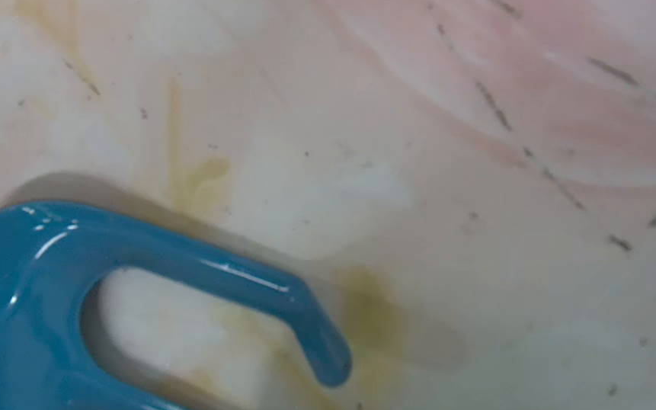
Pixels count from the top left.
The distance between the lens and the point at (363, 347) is 0.101 m.
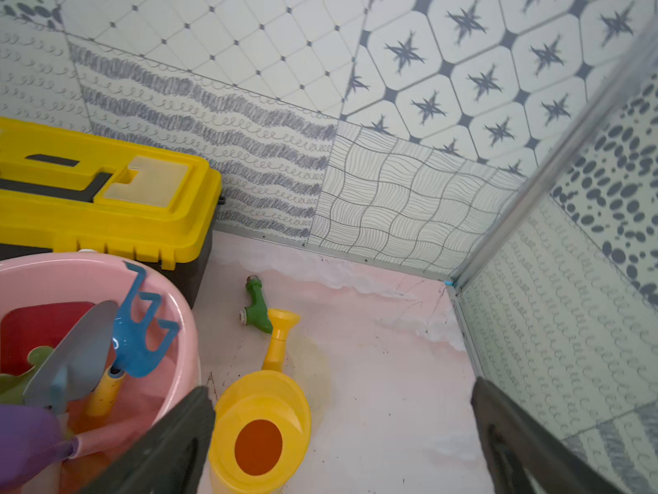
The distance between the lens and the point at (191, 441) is 0.085 m.
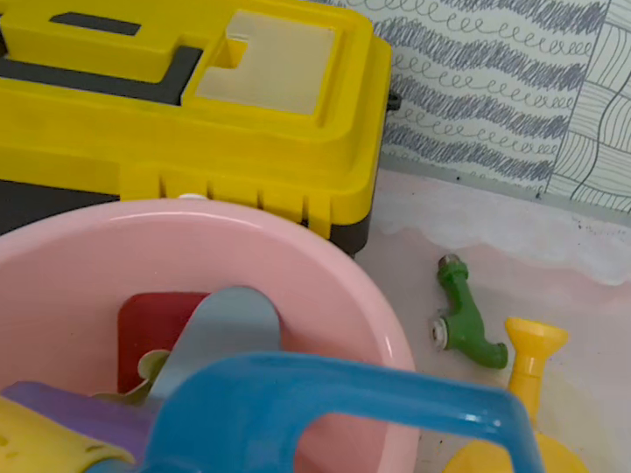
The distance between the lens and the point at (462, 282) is 0.497 m.
